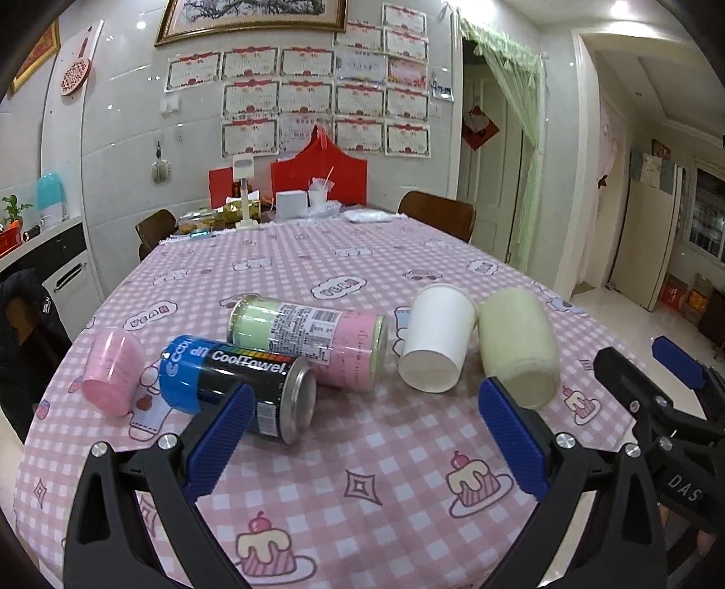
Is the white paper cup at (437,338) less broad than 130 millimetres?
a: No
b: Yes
b: Yes
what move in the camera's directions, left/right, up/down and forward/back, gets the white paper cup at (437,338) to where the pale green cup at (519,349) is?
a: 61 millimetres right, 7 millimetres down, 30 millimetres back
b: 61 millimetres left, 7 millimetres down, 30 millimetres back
a: 61 millimetres right, 7 millimetres down, 30 millimetres back
